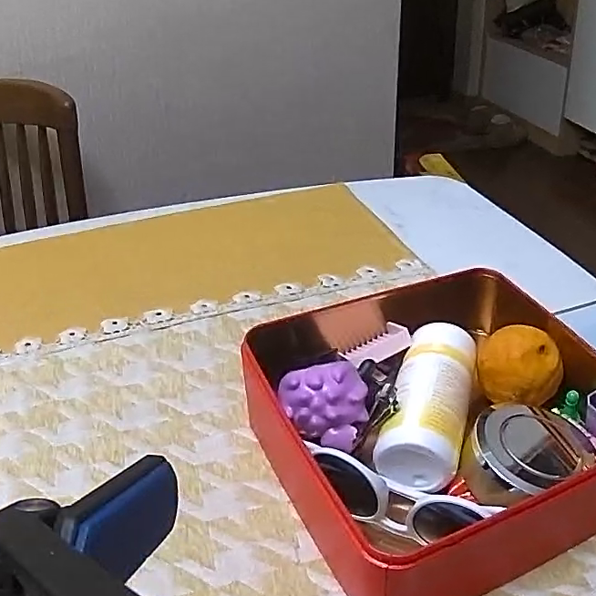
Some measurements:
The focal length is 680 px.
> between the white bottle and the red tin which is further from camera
the white bottle
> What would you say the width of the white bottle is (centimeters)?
4.1 centimeters
